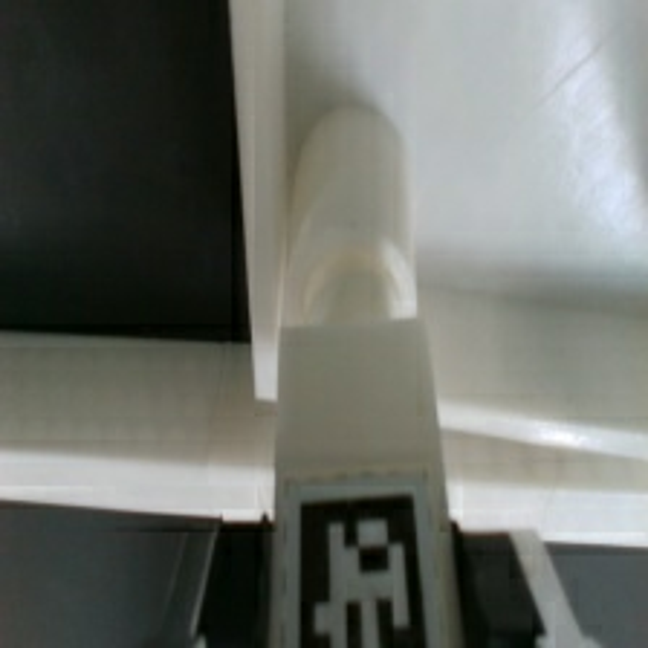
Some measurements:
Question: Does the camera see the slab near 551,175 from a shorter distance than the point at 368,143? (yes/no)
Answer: No

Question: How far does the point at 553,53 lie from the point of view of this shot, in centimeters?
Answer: 11.4

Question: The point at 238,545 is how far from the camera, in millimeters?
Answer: 79

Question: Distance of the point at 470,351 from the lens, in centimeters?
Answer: 14.2

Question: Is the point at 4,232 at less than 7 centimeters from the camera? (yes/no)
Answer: No

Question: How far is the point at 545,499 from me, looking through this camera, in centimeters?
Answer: 14.7

